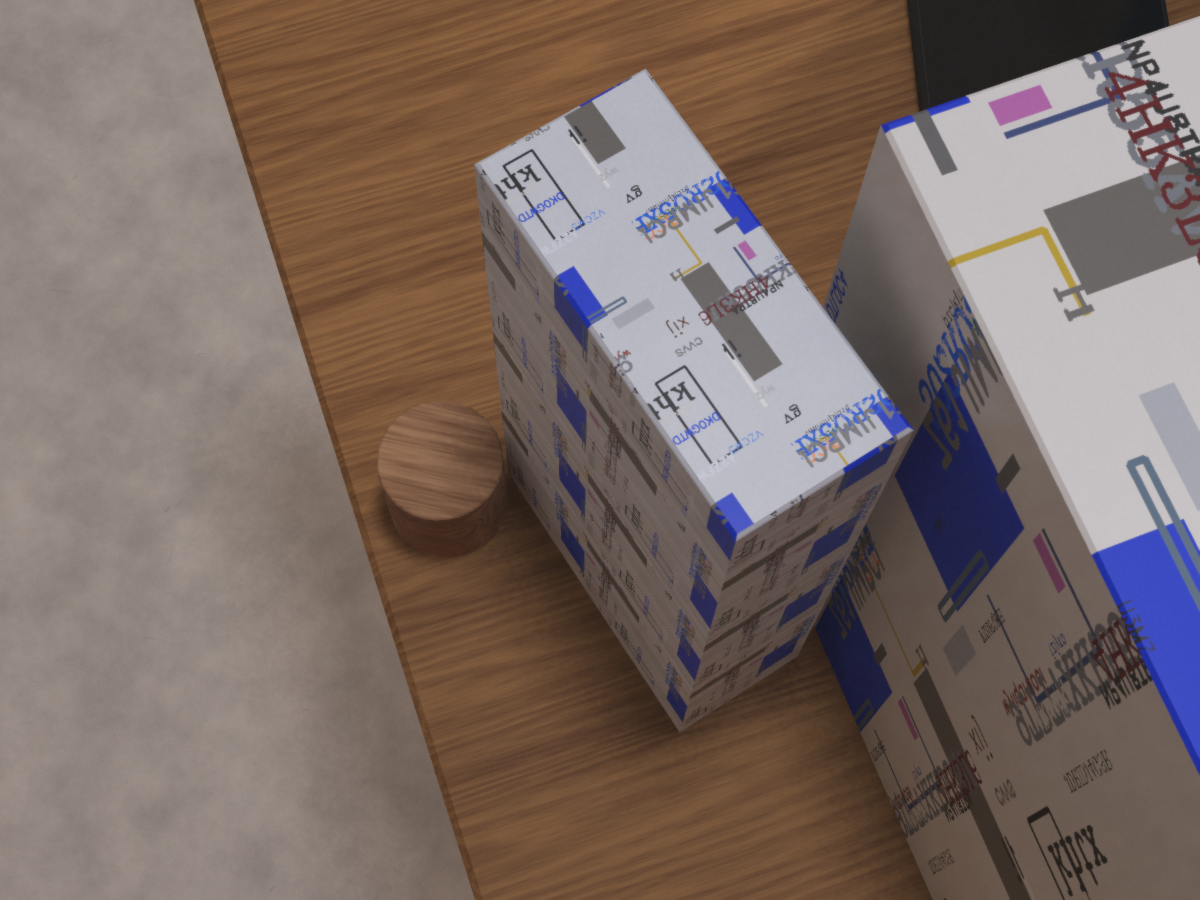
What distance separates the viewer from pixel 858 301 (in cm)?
34.9

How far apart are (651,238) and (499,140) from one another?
219 millimetres

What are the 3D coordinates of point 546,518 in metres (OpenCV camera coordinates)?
(-0.014, 0.018, 0.484)

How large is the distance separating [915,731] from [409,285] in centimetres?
19.7

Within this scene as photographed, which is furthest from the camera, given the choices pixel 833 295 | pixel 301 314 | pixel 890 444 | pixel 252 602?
pixel 252 602

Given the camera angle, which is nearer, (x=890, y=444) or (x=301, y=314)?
(x=890, y=444)

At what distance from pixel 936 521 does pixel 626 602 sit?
11.2 centimetres

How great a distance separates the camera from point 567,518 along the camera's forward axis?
1.488 feet

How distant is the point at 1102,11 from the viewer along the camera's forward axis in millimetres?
544

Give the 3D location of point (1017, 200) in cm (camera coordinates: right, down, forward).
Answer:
(6.8, -4.1, 29.8)

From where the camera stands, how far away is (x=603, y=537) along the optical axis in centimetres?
42.3

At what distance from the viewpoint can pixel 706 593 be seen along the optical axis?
13.94 inches

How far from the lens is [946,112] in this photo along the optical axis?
0.303 m

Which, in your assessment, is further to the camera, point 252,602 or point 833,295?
point 252,602

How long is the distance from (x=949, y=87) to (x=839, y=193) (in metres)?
0.046

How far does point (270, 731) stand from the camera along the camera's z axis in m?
1.324

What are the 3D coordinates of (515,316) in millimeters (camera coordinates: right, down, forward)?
(-17, -28, 375)

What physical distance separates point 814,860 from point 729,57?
0.779ft

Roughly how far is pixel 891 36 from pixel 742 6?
0.151 ft

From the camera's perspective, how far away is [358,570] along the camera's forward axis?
53.72 inches

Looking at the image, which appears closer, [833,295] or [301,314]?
[833,295]

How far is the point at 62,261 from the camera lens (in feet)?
4.742

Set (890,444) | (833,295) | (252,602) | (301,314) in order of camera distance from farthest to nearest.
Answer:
1. (252,602)
2. (301,314)
3. (833,295)
4. (890,444)
